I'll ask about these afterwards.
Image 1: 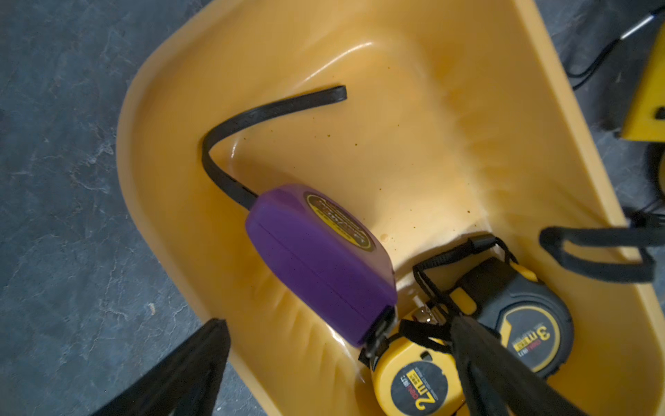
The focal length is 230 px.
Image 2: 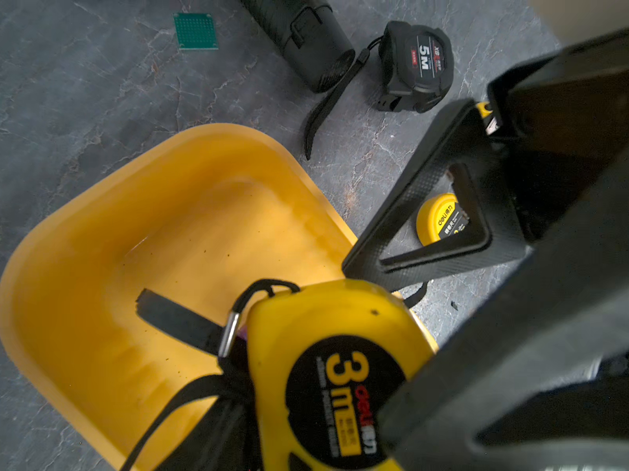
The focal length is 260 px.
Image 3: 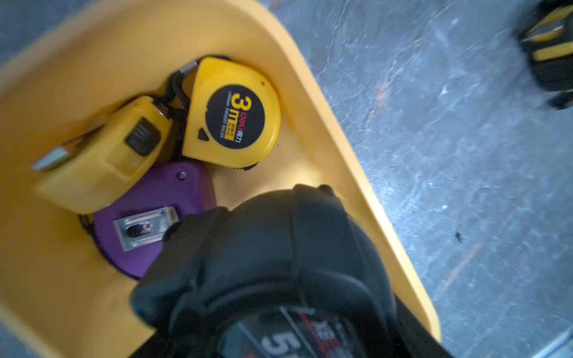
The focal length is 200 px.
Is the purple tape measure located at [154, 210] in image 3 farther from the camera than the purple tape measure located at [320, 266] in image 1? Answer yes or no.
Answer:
Yes.
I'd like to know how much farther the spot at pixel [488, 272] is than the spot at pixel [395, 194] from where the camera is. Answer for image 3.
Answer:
About 0.029 meters.
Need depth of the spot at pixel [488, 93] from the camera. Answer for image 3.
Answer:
About 0.170 meters.
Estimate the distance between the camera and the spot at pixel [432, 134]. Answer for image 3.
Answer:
About 0.169 meters.
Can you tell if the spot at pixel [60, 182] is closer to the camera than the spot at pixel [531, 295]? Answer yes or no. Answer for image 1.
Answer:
No.
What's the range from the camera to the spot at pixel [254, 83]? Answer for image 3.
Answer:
About 0.118 meters.
